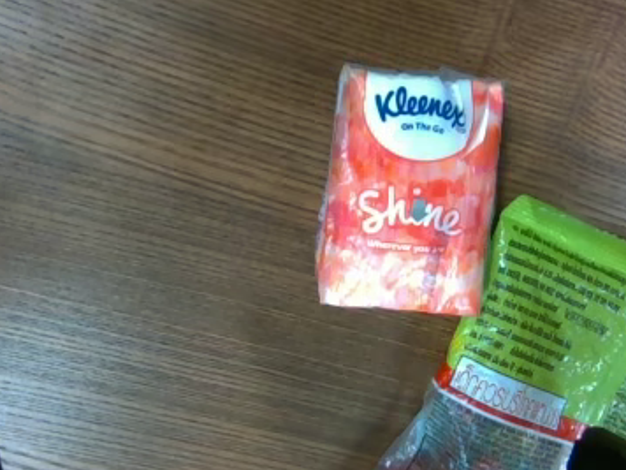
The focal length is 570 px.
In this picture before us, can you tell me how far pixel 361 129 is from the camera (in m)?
0.17

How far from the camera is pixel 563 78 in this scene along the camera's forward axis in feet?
0.68

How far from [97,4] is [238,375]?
0.465ft

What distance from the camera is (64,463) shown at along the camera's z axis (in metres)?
0.22

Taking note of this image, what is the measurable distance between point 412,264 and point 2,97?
0.15 m

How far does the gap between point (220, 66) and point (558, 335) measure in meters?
0.15

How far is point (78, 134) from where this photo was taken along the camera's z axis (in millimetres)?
198

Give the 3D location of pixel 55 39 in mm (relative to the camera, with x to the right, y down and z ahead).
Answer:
(-87, -66, 192)

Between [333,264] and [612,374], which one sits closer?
[333,264]

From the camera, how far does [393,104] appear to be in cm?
17.2

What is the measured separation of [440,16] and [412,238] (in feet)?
0.26

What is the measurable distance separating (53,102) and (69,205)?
3.6 centimetres

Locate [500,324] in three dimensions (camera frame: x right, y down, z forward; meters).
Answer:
(0.065, 0.032, 0.202)

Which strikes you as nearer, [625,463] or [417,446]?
[625,463]

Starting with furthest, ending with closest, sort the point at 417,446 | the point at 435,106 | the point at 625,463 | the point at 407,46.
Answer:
1. the point at 417,446
2. the point at 407,46
3. the point at 435,106
4. the point at 625,463

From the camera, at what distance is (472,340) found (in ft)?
0.67

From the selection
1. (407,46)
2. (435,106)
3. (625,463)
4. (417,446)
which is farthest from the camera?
(417,446)

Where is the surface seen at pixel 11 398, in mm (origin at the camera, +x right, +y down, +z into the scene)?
(-118, 64, 215)

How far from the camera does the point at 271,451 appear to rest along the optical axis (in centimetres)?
22.6

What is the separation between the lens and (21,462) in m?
0.22

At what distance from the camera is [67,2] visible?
0.623 feet

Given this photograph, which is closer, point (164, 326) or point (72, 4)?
point (72, 4)

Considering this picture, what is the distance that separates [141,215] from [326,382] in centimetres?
9.5
